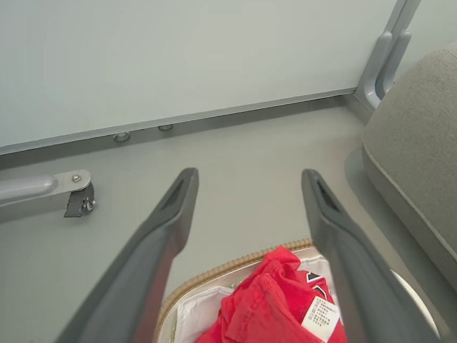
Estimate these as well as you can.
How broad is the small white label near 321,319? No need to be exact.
0.03 metres

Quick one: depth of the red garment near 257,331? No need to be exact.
0.25 metres

